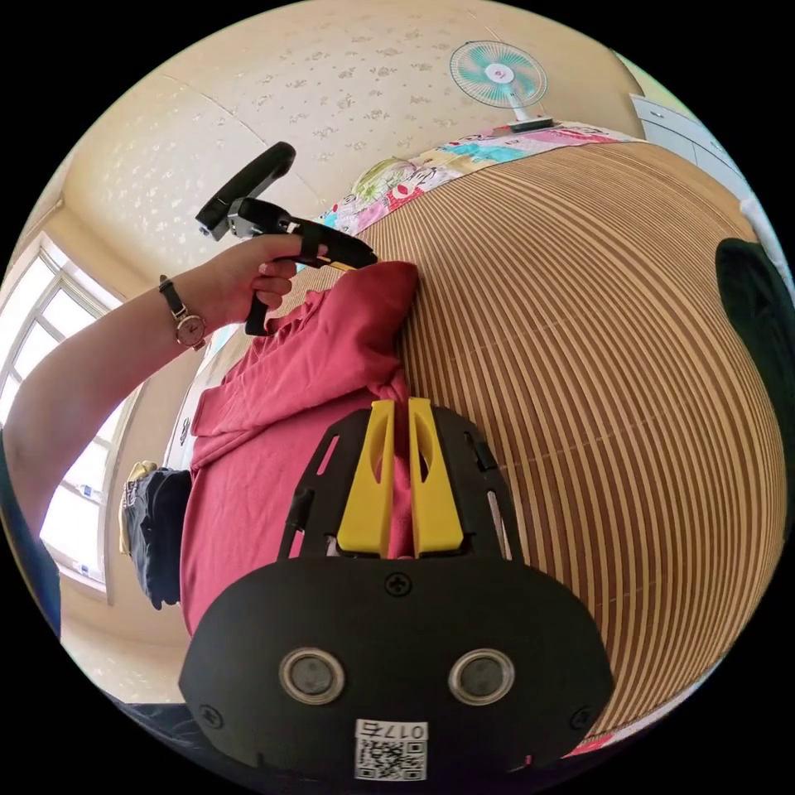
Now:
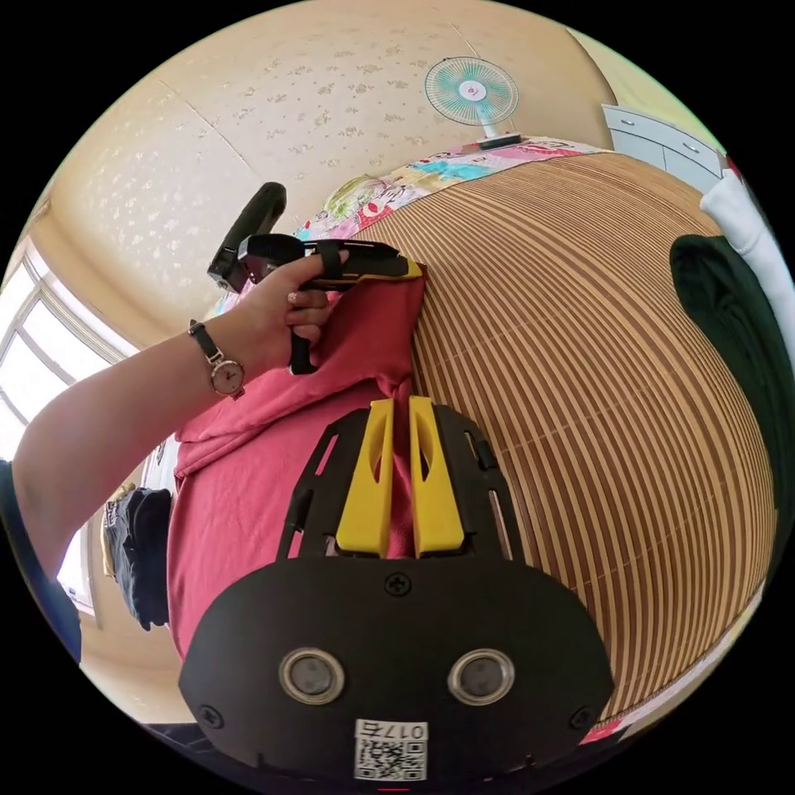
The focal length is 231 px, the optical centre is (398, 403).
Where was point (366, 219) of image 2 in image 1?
[396, 201]
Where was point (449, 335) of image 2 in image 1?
[484, 324]
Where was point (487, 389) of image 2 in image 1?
[525, 389]
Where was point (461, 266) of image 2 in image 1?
[498, 249]
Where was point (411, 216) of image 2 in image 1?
[442, 197]
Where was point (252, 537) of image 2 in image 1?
[260, 528]
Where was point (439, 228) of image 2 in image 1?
[473, 210]
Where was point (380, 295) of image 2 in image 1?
moved
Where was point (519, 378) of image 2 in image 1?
[563, 379]
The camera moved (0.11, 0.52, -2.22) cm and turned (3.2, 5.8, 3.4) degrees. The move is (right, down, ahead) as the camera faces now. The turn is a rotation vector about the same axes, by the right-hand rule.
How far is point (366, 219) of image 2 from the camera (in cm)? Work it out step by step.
Same point in image 1: (396, 201)
Lens distortion: too large to triangulate
Depth ≈ 60.7 cm
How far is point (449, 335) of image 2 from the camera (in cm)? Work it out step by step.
Same point in image 1: (484, 324)
Lens distortion: small
Without the rotation = (484, 324) rotated by (-3.2, -5.8, -3.4) degrees = (453, 336)
Parallax in x = 453 - 449 = 4 px, too small to triangulate
Depth ≈ 21.5 cm
